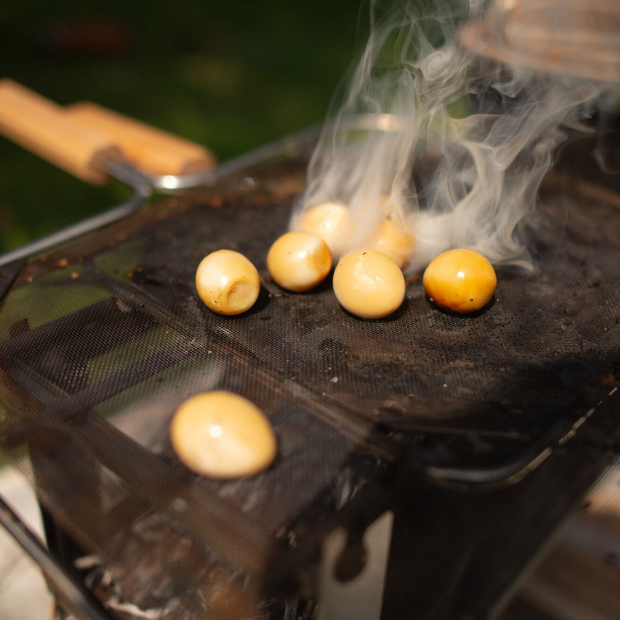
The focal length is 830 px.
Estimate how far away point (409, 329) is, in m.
0.29
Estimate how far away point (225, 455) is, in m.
0.24
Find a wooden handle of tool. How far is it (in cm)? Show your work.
Pixel: (144, 142)
Edge pixels: (68, 107), (207, 169)
Apparent size = sqrt((207 - 68)^2 + (169 - 107)^2) = 152 px
Actual size ≈ 7.3 cm
Distance = focal length * actual size / apparent size = 830 * 7.3 / 152 = 39.9 cm
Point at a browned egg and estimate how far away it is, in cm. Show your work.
Pixel: (222, 436)
Edge pixels: (172, 420), (275, 451)
Apparent size = sqrt((275 - 172)^2 + (451 - 420)^2) = 108 px
Actual size ≈ 3.2 cm
Distance = focal length * actual size / apparent size = 830 * 3.2 / 108 = 24.6 cm
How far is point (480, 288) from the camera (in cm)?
28.9
